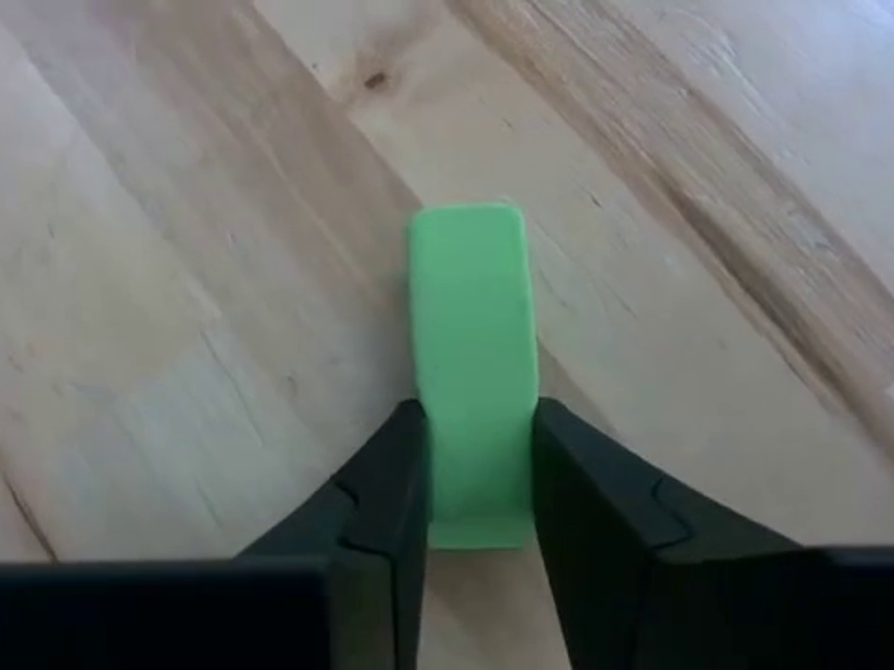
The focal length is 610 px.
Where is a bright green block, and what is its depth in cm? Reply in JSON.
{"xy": [468, 250], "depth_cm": 10.5}
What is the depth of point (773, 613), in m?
0.045
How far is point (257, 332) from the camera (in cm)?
11.6
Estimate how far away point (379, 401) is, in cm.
11.3
